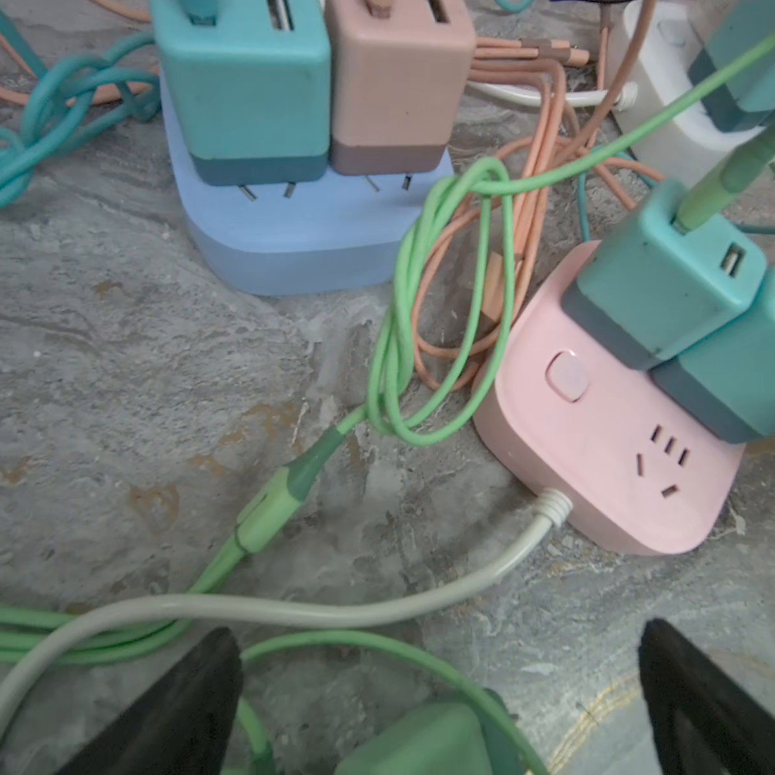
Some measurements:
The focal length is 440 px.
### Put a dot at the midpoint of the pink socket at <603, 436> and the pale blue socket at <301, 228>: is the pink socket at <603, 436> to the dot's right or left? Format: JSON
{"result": "right"}

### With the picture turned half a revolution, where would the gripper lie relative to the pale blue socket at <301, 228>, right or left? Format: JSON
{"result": "left"}

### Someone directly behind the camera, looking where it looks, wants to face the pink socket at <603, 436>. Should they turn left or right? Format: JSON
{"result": "right"}

